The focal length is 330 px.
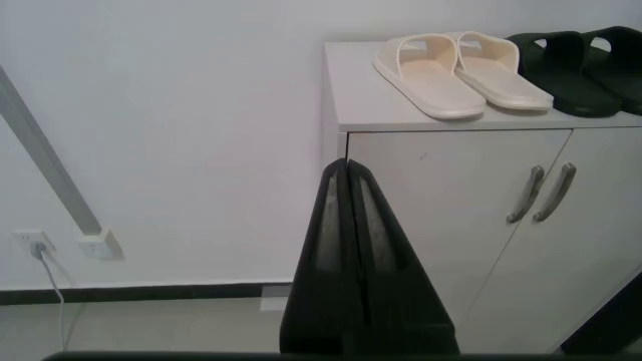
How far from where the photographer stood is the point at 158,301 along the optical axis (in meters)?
1.049

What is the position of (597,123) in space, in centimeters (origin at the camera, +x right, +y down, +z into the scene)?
(34.1, -7.4, 39.1)

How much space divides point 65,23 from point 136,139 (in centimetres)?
23.6

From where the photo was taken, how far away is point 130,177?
764mm

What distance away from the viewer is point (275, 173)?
778mm

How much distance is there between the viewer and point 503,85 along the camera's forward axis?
405 mm

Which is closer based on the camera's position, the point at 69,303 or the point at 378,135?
the point at 378,135

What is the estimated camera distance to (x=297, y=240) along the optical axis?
891mm

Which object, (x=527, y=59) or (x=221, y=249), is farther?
(x=221, y=249)

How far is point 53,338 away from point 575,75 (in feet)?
4.559

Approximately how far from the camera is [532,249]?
21.10 inches

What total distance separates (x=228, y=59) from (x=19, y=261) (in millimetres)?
863

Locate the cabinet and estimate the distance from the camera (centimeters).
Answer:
(440,210), 46.0 centimeters

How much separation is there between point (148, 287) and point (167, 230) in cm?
26.5

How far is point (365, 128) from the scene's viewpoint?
364 millimetres

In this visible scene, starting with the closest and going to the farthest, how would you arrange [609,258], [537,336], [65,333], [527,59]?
[527,59] → [609,258] → [537,336] → [65,333]

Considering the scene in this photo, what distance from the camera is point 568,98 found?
0.392 m

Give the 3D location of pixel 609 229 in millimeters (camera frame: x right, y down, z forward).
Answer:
(471, 72, 518)
